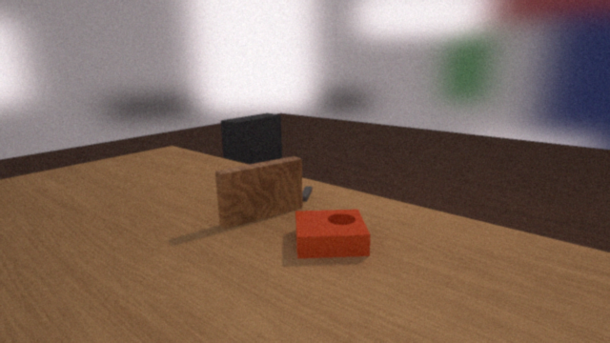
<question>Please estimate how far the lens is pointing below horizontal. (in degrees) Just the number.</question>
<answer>16</answer>
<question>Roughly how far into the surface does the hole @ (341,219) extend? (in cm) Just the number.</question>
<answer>1.6</answer>
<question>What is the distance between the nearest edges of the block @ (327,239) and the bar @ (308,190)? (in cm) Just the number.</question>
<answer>13.7</answer>
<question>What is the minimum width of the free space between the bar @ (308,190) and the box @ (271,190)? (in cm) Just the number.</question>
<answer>1.9</answer>
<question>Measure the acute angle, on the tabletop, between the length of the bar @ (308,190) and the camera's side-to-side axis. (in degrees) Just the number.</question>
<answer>80</answer>
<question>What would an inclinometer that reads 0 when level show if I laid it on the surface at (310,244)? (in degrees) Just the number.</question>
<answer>90</answer>
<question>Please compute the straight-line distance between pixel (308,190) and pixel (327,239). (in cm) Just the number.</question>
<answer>28.3</answer>
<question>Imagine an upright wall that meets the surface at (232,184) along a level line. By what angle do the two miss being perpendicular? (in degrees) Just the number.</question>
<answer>90</answer>
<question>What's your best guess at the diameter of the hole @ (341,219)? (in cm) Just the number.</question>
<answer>4.6</answer>
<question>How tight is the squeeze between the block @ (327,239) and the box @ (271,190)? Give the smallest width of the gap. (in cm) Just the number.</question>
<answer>7.7</answer>
